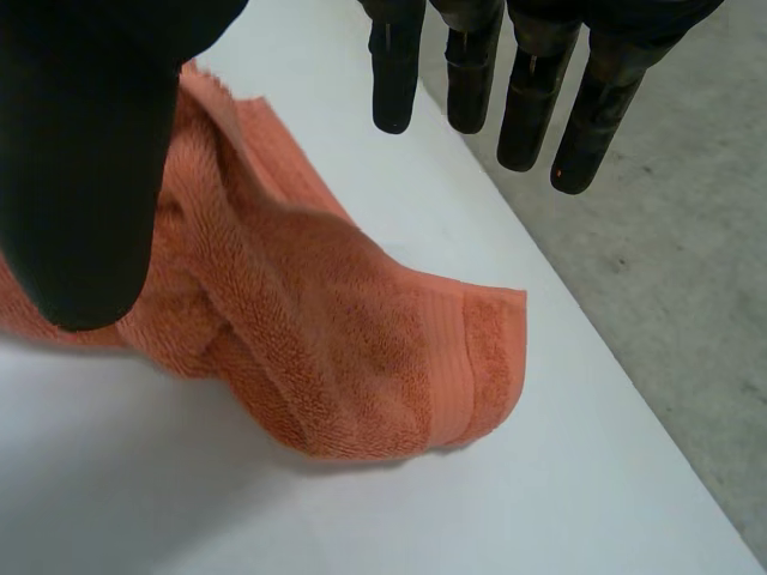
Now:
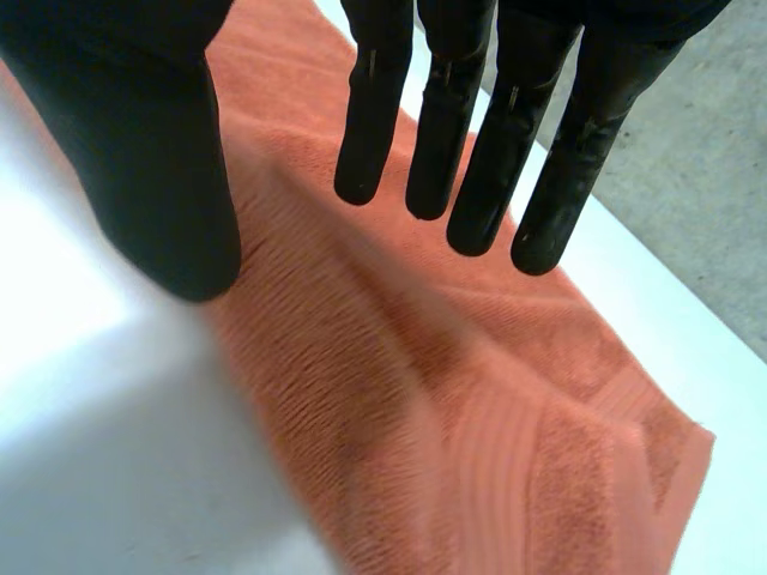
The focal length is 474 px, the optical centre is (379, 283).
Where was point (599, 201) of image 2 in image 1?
[586, 316]
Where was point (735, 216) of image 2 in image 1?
[708, 358]
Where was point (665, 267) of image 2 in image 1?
[637, 392]
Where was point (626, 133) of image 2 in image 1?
[621, 259]
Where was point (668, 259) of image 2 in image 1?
[641, 384]
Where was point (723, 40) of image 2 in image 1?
[717, 199]
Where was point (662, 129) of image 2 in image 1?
[653, 264]
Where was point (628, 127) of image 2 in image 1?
[623, 255]
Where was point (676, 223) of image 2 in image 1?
[654, 352]
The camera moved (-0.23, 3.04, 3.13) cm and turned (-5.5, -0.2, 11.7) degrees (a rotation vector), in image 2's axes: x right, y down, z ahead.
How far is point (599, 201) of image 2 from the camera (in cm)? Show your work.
Same point in image 1: (586, 316)
Lens distortion: small
Without the rotation = (586, 316) rotated by (5.5, 0.2, -11.7) degrees = (586, 228)
Parallax in y = 228 - 201 = 27 px
Pixels from centre = 228 - 283 = -55 px
Depth = (focal length · move down - pixels from centre · move ahead) / parallax = (474 · 3.04 - (-55) · 3.13) / 27 = (1440.96 - (-172.15)) / 27 = 1613.11 / 27 = 59.7 cm
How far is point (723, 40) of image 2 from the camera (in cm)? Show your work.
Same point in image 1: (717, 199)
Lens distortion: small
Without the rotation = (717, 199) rotated by (5.5, 0.2, -11.7) degrees = (700, 81)
Parallax in y = 81 - 40 = 41 px
Pixels from centre = 81 - 283 = -202 px
Depth = (focal length · move down - pixels from centre · move ahead) / parallax = (474 · 3.04 - (-202) · 3.13) / 41 = (1440.96 - (-632.26)) / 41 = 2073.22 / 41 = 50.6 cm
